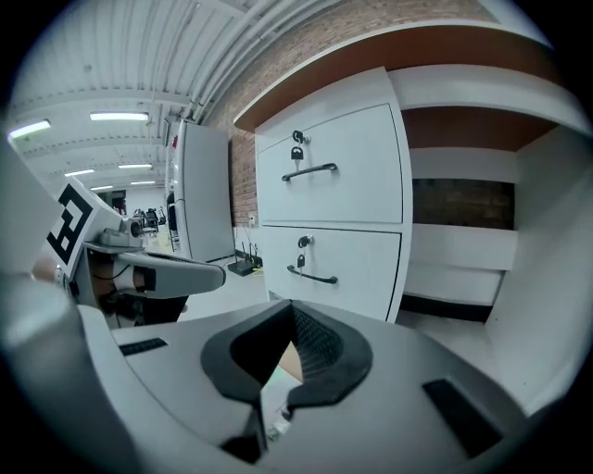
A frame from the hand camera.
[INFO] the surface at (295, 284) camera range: 11.8 inches
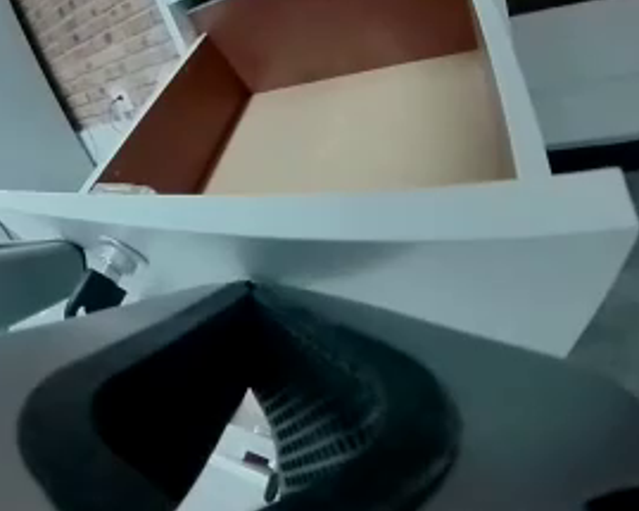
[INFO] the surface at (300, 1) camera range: 10.5 inches
